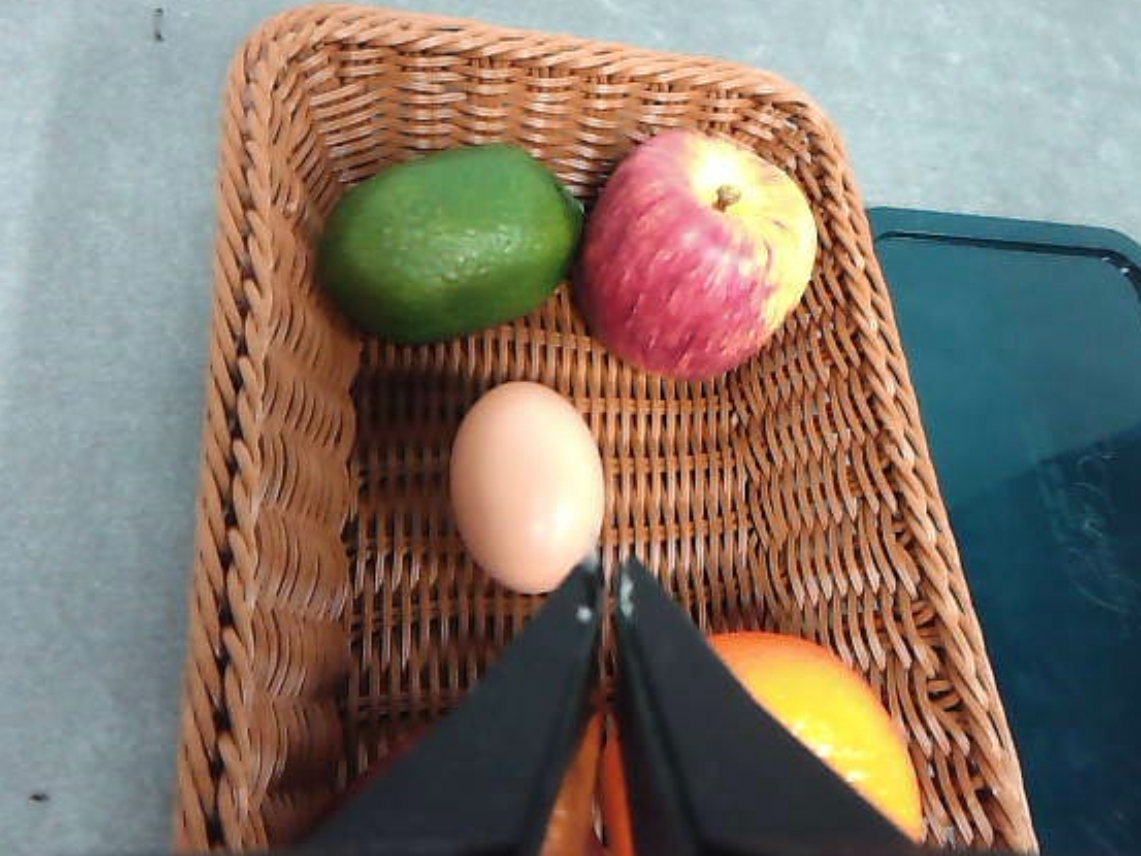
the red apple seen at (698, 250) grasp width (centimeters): 7
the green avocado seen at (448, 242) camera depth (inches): 10
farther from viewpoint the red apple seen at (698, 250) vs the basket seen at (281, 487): red apple
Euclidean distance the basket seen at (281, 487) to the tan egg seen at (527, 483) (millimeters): 62
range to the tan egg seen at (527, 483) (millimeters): 253
